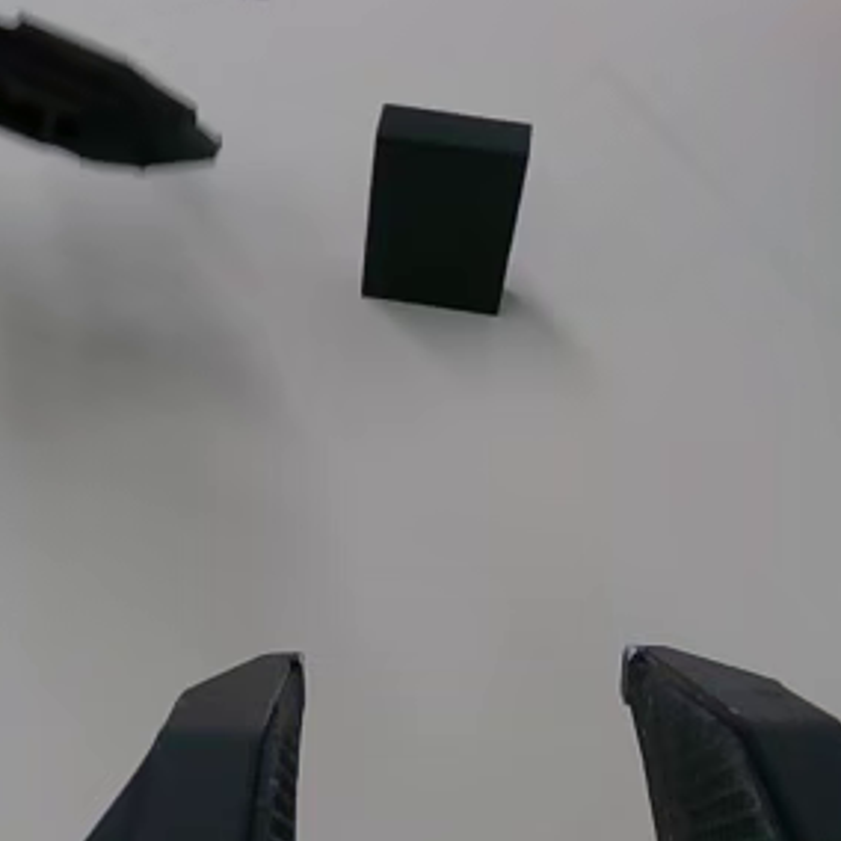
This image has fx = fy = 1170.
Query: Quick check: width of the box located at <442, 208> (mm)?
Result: 42 mm
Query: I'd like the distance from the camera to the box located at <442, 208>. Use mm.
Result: 338 mm
